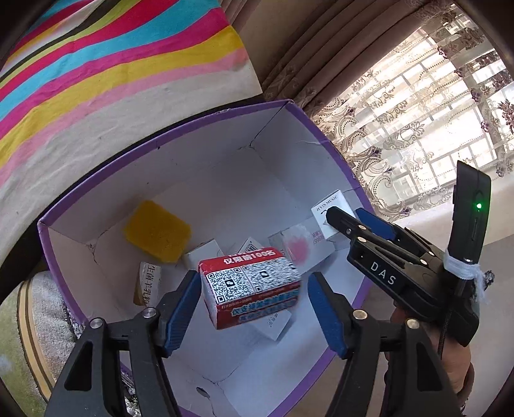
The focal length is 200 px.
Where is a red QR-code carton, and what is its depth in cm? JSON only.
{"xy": [251, 287], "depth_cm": 10.1}
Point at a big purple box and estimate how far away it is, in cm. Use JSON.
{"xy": [325, 147], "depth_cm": 24.3}
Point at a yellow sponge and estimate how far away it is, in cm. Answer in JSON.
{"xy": [157, 229], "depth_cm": 18.9}
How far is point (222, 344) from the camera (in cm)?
21.0
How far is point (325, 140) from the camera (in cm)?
23.6
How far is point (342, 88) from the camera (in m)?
0.614
